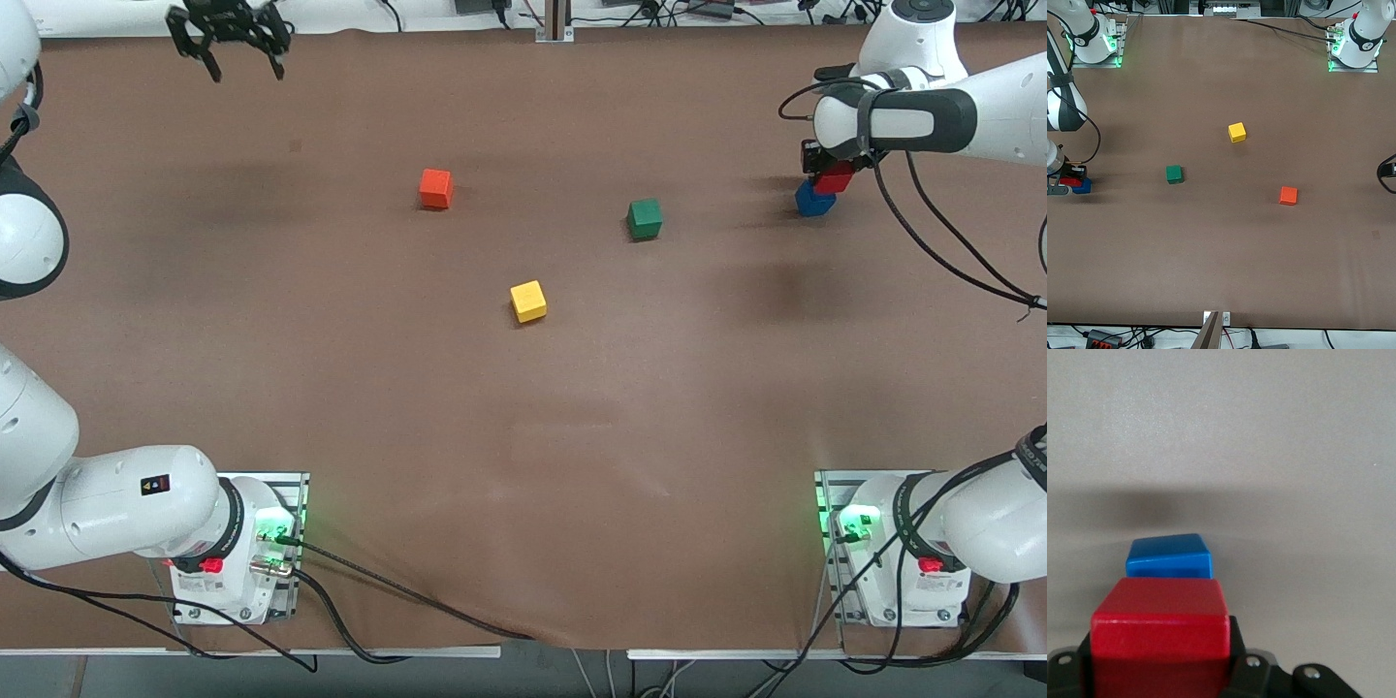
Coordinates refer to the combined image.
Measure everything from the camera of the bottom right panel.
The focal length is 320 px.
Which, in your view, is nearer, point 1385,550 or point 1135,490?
point 1135,490

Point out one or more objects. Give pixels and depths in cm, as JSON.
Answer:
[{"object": "red block", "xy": [1161, 634], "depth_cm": 12.0}, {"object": "blue cube", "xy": [1170, 556], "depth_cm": 18.8}]

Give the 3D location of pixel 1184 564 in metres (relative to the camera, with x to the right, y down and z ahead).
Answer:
(-0.022, 0.024, 0.188)

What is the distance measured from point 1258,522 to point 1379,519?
9.6 cm

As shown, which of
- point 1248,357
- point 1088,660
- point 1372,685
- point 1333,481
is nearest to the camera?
point 1088,660

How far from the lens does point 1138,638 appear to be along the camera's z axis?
119mm

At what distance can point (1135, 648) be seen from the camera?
4.69 inches

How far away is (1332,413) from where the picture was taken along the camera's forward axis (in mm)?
235

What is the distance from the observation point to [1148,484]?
0.22 metres

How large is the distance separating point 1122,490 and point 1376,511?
0.19 meters

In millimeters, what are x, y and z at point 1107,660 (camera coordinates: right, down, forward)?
(-43, 51, 117)

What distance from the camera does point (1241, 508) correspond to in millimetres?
236

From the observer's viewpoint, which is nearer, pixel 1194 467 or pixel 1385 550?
pixel 1194 467

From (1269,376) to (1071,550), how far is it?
0.600 feet

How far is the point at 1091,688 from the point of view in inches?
4.67

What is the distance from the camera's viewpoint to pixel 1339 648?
0.895ft

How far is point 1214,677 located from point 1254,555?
0.13 metres

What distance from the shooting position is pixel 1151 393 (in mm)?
209
